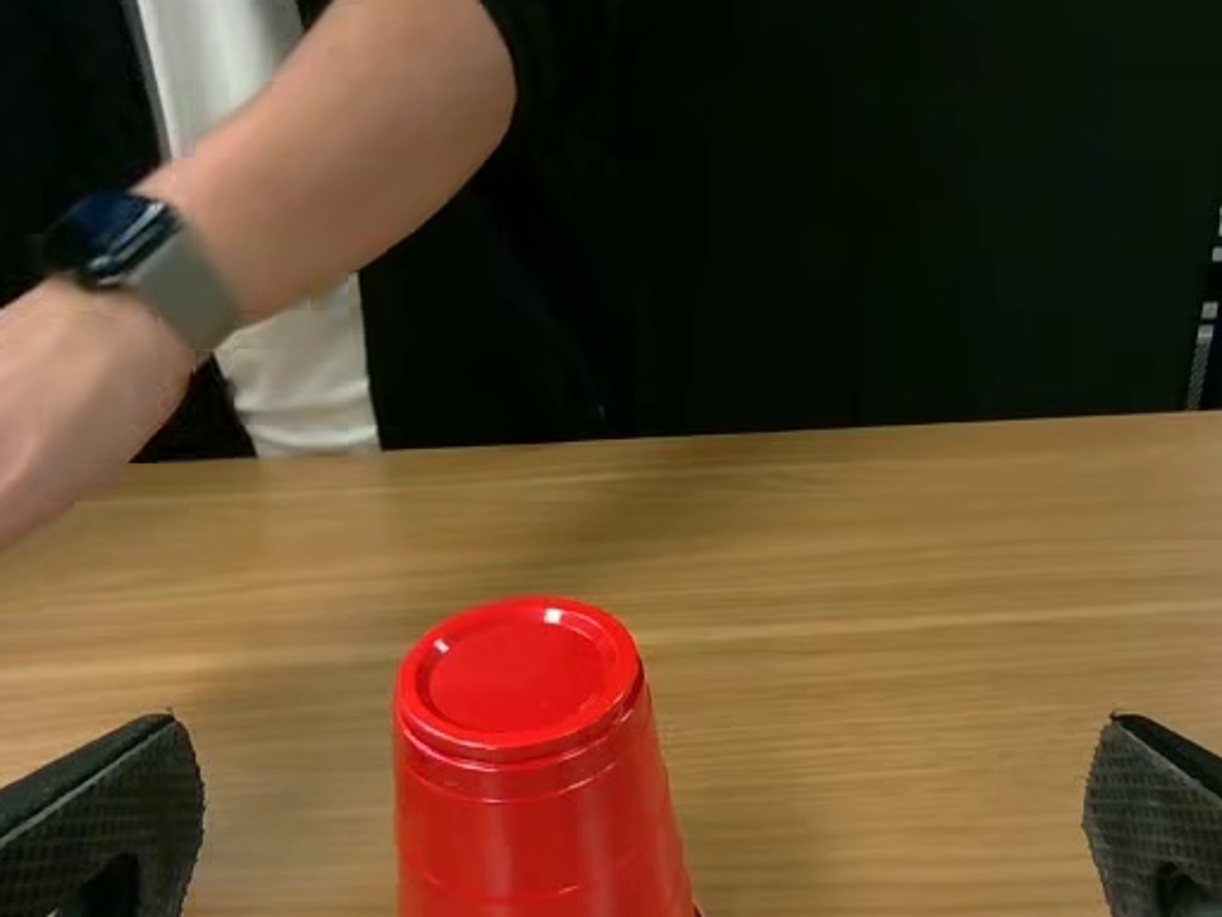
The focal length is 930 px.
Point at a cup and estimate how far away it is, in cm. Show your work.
Pixel: (545, 889)
Edge pixels: (397, 797), (669, 797)
Apparent span = 669 − 397 = 272 px
Physical span ≈ 6.9 cm
Distance = focal length × physical span / apparent span = 930 × 6.9 / 272 = 23.6 cm
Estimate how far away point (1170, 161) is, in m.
0.692
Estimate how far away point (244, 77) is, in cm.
53.4
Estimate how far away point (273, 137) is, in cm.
34.4
